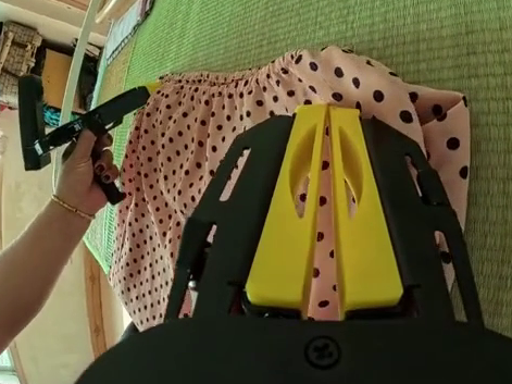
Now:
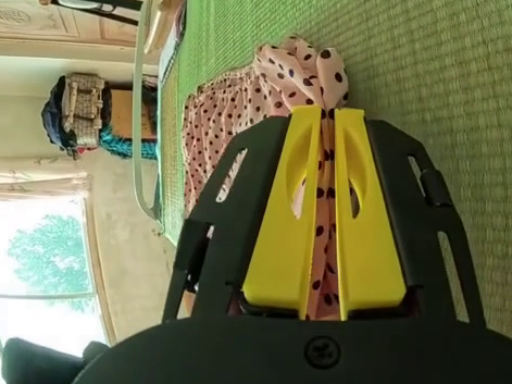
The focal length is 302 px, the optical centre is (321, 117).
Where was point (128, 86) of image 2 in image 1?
[67, 50]
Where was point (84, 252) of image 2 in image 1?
out of view
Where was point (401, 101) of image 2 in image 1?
[503, 219]
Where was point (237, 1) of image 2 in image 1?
[241, 0]
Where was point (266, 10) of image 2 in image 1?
[291, 28]
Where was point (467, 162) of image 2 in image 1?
out of view
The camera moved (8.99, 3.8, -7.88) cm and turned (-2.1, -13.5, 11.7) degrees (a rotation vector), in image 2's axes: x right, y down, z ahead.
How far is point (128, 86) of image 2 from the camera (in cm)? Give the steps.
In image 1: (67, 50)
Lens distortion: too large to triangulate
Depth by eye ≈ 234.1 cm
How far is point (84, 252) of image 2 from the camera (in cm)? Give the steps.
In image 1: out of view, so can't triangulate
Depth by eye ≈ 238.5 cm
